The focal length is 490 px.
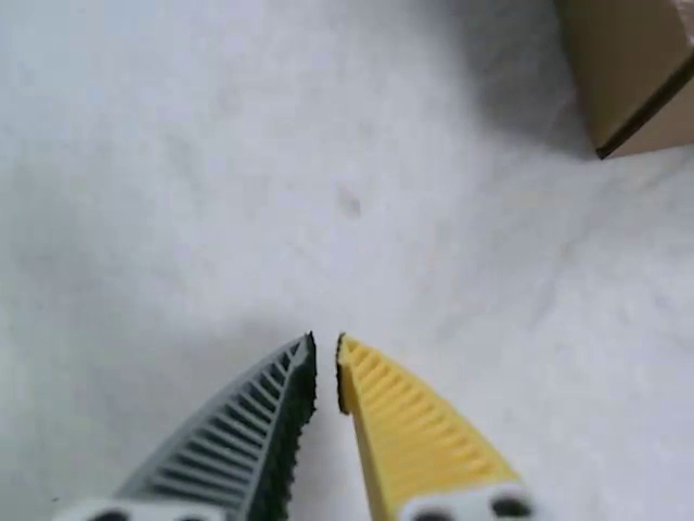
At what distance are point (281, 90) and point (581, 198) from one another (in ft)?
0.36

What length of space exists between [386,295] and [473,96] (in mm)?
77

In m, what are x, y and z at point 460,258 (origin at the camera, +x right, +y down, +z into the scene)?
(0.037, -0.001, 0.159)

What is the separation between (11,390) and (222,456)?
4.84 inches

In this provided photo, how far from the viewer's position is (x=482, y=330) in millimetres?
153

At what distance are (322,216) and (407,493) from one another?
0.10m

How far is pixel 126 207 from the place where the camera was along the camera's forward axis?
179 mm

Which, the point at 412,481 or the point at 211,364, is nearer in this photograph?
the point at 412,481

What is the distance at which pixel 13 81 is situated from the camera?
19.3 centimetres

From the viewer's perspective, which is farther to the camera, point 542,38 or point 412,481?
point 542,38

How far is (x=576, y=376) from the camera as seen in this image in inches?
5.73

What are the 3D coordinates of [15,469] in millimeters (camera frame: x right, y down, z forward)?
(-111, 69, 163)

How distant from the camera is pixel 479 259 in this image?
158mm

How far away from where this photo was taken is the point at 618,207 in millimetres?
154

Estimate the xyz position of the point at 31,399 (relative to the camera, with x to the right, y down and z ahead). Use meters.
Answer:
(-0.108, 0.047, 0.167)

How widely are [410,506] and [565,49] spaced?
15.9cm

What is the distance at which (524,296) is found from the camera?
0.502 ft

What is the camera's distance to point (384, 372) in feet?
0.38

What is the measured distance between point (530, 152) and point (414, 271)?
0.06 m

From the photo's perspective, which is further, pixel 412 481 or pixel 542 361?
pixel 542 361

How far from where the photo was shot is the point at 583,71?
6.24 inches
